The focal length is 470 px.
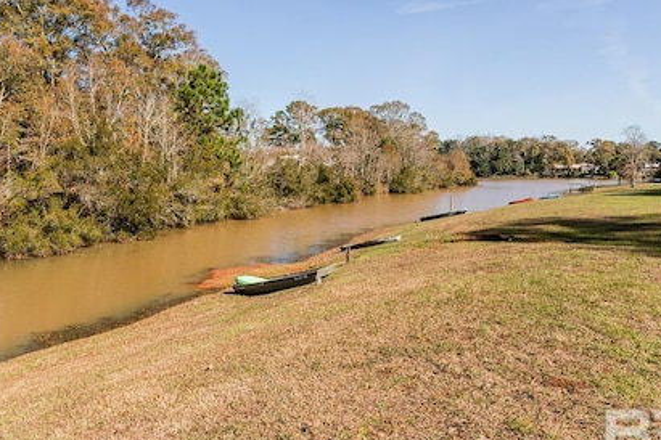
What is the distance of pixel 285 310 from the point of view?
8.89m

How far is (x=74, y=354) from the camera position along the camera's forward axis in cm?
903

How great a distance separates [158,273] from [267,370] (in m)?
15.3

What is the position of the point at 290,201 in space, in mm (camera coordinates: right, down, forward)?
(-4196, -1919, 47185)

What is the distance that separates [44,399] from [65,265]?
17190mm

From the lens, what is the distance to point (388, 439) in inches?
153

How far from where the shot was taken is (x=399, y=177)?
2667 inches

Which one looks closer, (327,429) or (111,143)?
(327,429)

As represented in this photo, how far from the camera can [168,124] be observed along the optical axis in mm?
34115

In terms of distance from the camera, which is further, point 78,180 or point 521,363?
point 78,180

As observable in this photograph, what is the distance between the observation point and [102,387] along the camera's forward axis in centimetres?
606

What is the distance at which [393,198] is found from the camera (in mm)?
61281

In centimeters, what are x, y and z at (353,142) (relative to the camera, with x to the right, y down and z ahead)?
(295, -1095, 6534)

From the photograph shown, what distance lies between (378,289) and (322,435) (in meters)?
5.21

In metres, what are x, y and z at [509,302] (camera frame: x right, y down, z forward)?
(2.46, 1.14, 6.78)

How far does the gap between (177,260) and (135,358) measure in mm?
15339

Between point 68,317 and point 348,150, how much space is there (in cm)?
5248

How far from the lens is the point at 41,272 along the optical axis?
64.0 feet

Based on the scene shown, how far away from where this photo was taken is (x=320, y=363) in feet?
18.4

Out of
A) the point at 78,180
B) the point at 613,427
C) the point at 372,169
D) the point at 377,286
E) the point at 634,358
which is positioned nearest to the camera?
the point at 613,427

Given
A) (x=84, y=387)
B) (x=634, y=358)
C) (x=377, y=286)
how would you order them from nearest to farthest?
(x=634, y=358) → (x=84, y=387) → (x=377, y=286)

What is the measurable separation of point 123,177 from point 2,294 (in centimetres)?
1254
